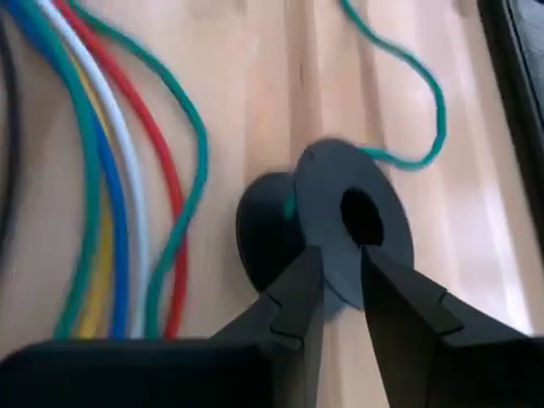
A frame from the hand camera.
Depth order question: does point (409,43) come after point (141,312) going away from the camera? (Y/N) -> Y
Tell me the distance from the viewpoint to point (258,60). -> About 18.0 centimeters from the camera.
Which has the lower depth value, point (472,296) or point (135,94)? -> Closer: point (135,94)
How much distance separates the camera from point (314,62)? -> Close to 19.7 centimeters.
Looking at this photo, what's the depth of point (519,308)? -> It's about 21.8 centimeters away.
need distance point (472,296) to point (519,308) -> Around 4.7 centimeters, point to point.
